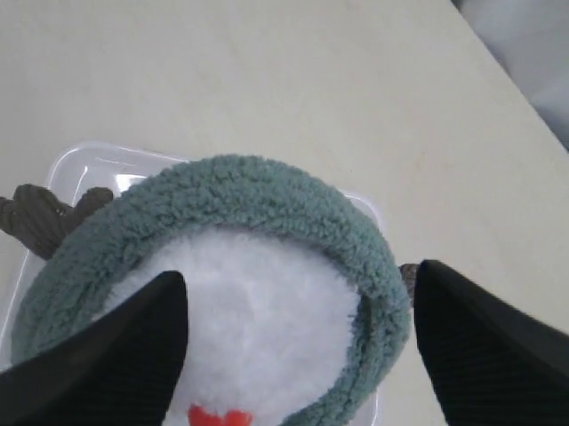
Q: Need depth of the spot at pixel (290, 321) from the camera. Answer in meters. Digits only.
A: 0.160
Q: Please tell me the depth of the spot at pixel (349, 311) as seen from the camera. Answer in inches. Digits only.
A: 7.1
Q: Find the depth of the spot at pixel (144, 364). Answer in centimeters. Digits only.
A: 9.1
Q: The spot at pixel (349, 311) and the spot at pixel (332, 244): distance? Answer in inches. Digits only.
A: 1.5
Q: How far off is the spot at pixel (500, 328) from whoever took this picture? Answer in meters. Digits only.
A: 0.080
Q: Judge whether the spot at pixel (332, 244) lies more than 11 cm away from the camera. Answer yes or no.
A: yes
